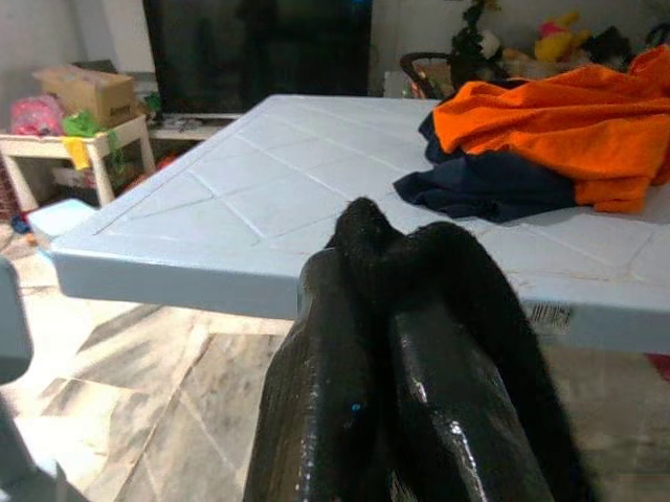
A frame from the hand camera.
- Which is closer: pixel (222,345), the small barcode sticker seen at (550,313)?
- the small barcode sticker seen at (550,313)
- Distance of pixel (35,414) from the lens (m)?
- 1.081m
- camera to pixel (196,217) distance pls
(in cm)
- 40.1cm
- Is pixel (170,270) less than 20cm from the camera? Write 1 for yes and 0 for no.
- 0
